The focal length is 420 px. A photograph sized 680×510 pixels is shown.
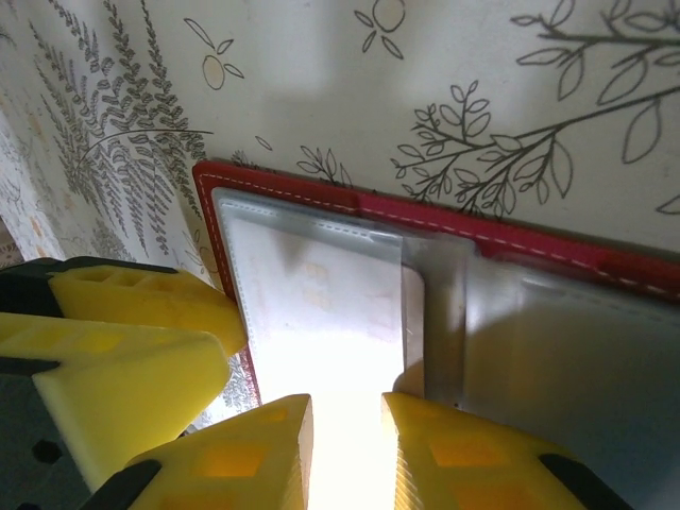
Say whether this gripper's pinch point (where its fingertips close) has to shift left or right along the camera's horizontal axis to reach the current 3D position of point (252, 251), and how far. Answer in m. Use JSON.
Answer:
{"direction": "left", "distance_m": 0.026}

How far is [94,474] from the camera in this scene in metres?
0.089

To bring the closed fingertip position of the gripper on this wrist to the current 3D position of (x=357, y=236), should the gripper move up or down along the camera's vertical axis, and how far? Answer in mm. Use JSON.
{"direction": "up", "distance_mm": 39}

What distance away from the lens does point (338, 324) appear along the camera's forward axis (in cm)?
10.4

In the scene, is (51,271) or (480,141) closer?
(480,141)

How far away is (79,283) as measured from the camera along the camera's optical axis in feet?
0.431

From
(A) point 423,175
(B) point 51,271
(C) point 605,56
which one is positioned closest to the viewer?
(C) point 605,56

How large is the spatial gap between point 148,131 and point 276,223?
6.6 cm

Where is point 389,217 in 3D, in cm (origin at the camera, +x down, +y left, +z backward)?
(-0.7, -0.9, -8.0)

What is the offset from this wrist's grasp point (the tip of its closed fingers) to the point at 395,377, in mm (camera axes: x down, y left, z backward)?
(-6, -11, -6)

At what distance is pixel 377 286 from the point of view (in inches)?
3.51

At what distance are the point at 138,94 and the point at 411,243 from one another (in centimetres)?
10.4

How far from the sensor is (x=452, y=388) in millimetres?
90

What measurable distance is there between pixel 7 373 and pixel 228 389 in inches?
4.56

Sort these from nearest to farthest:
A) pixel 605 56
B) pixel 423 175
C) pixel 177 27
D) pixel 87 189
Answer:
pixel 605 56 → pixel 423 175 → pixel 177 27 → pixel 87 189

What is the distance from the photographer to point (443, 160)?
2.69 inches

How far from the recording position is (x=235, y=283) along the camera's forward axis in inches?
5.09

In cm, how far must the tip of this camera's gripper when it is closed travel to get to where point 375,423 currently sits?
2.5

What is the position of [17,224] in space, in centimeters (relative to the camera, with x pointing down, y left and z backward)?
(-3.0, 32.8, -41.3)

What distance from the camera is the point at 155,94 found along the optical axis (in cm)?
12.1

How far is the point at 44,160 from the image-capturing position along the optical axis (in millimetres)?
240

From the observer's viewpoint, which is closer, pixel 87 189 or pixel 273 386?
pixel 273 386

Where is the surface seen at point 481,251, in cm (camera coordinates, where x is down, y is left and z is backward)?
(-0.1, -2.4, -7.1)

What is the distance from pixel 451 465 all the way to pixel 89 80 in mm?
167

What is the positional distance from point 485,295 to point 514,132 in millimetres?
29

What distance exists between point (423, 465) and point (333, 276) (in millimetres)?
47

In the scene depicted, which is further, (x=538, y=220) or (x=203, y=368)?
(x=203, y=368)
